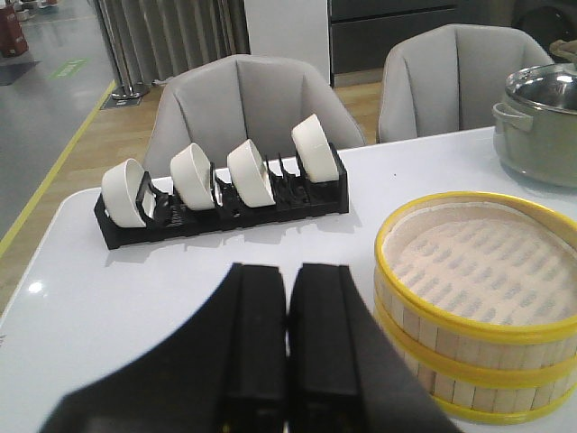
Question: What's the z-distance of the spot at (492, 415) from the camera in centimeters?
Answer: 42.1 centimetres

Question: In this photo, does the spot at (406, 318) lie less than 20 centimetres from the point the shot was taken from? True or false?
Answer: false

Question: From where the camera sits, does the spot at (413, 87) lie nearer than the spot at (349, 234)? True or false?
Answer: false

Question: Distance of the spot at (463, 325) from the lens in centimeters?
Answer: 37.4 centimetres

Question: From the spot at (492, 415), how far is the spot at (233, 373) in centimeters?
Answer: 43.8 centimetres

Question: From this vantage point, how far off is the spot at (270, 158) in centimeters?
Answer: 106.3 centimetres

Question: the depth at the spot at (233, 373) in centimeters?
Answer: 7.3 centimetres

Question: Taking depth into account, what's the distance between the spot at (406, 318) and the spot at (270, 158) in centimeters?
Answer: 68.9 centimetres

